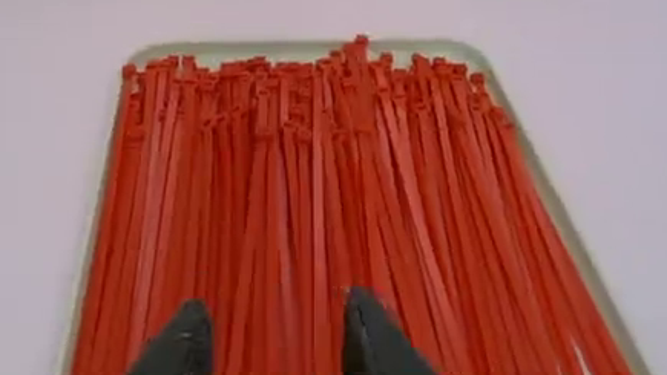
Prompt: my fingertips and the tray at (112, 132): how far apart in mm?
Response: 298 mm.

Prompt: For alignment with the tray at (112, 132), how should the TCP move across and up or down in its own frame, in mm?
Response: 103 mm left, 106 mm down.

